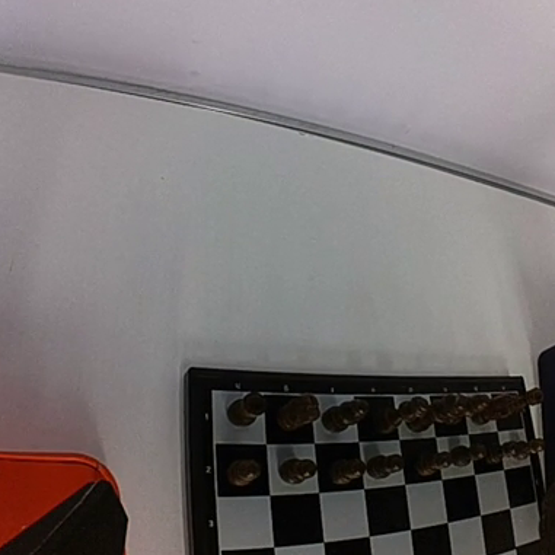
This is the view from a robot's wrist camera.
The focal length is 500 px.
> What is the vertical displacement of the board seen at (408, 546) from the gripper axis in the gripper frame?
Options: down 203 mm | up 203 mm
down 203 mm
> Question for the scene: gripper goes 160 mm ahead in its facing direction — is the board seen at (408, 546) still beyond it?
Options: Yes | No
No
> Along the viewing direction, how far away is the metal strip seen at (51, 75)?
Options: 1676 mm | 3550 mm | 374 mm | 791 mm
374 mm
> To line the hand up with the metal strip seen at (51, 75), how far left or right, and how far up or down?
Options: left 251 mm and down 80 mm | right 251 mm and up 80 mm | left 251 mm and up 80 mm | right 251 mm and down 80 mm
left 251 mm and up 80 mm
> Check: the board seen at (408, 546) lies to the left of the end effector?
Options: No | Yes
No
